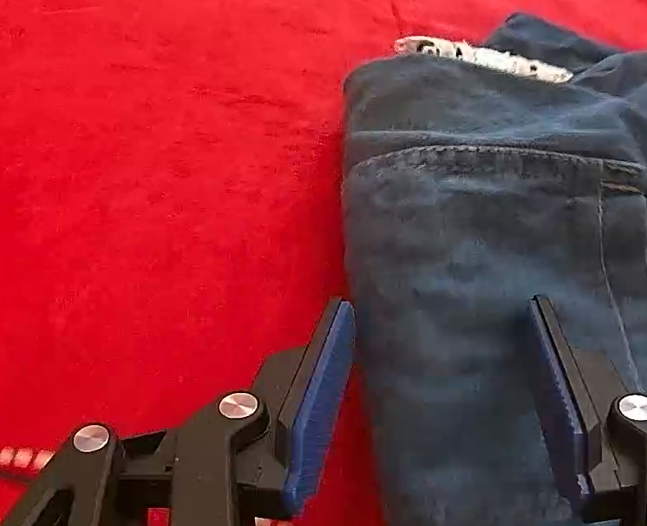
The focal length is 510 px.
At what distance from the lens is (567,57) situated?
0.583 feet

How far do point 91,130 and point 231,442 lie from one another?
148 mm

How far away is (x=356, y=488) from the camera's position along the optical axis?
13.6cm

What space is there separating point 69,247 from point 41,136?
0.05m

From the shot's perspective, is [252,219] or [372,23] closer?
[252,219]

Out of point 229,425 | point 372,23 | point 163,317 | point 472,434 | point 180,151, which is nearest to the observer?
point 229,425

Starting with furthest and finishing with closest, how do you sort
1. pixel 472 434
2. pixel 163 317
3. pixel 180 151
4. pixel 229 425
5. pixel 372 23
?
pixel 372 23 > pixel 180 151 > pixel 163 317 > pixel 472 434 > pixel 229 425

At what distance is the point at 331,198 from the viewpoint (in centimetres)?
16.9

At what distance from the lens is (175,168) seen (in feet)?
0.56

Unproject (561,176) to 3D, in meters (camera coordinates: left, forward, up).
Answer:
(-0.063, 0.122, 0.022)

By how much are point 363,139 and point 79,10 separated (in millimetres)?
168

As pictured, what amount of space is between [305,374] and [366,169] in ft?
0.21

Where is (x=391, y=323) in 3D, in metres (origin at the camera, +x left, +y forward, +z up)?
(-0.016, 0.122, -0.015)

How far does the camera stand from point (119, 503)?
0.08 meters

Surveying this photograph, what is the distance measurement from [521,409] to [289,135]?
0.397 feet

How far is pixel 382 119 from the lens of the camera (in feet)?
0.46

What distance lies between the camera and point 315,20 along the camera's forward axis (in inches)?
7.87

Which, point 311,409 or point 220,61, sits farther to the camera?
point 220,61

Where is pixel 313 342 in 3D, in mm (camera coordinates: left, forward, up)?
(2, 106, -17)

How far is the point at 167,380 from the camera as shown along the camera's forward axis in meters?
0.15

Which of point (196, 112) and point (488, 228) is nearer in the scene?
point (488, 228)

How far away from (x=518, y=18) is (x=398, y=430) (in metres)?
0.17

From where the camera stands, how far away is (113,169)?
0.17 metres
